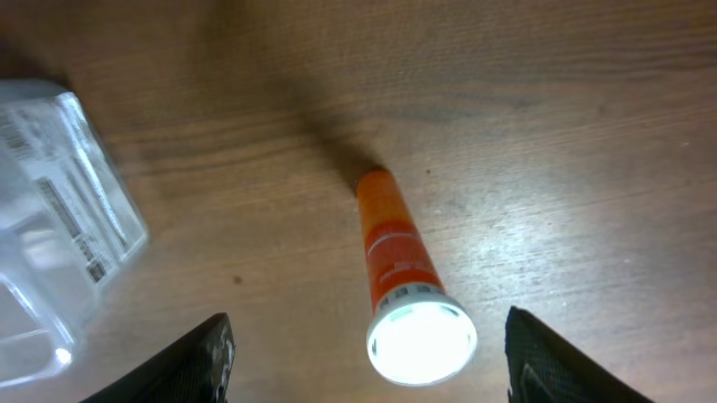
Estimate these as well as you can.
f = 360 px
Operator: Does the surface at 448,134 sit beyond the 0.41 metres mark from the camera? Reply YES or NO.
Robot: NO
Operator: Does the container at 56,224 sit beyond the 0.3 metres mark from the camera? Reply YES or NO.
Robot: NO
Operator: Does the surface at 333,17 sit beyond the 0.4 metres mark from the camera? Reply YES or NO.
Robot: NO
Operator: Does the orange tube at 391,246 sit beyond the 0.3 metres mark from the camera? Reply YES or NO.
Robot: NO
